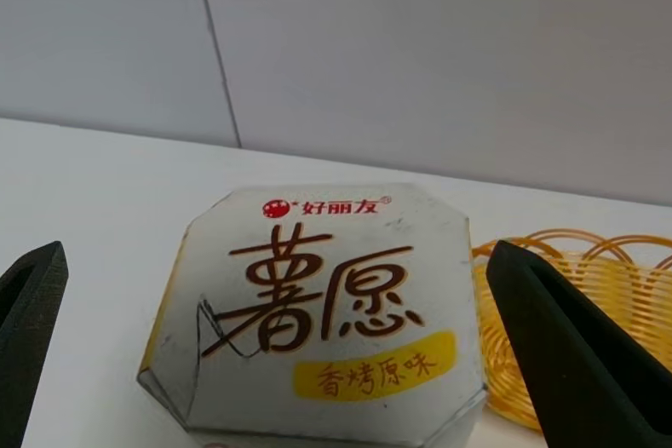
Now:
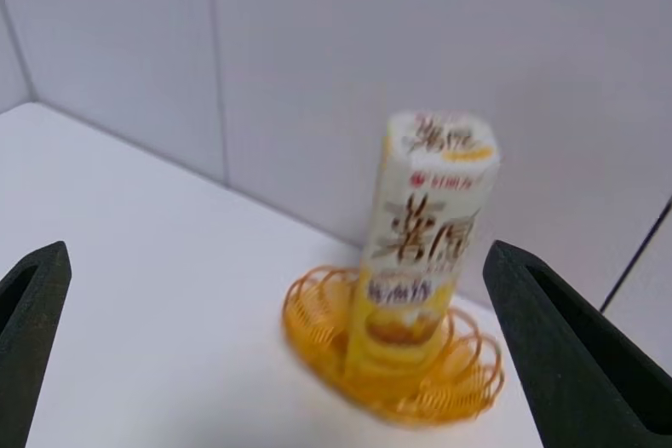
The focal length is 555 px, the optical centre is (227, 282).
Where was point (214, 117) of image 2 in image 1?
[201, 47]
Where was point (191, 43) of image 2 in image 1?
out of view
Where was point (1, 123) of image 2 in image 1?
out of view
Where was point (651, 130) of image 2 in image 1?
out of view
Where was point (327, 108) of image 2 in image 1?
out of view
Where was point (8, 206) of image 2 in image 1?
out of view
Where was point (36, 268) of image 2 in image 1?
on the gripper
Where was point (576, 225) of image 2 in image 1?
out of view
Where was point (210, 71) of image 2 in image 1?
out of view
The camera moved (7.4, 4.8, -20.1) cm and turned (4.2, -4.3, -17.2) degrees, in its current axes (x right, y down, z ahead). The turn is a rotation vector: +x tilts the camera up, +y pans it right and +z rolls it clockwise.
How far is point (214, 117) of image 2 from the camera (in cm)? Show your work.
Match in image 1: (201, 47)
Lens distortion: small
With the camera's turn undone = (201, 47) rotated by (-4.2, 4.3, 17.2) degrees = (305, 101)
Parallax in x = 305 − 214 = 91 px
Pixels from centre = 305 − 227 = 78 px
Depth = (focal length × move right − pixels from centre × move ahead) / parallax = (555 × 7.4 − 78 × (-20.1)) / 91 = (4107 − (-1567.8)) / 91 = 5674.8 / 91 = 62.4 cm
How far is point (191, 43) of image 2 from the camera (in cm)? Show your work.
Match in image 1: out of view, so can't triangulate
Estimated depth ≈ 56.9 cm
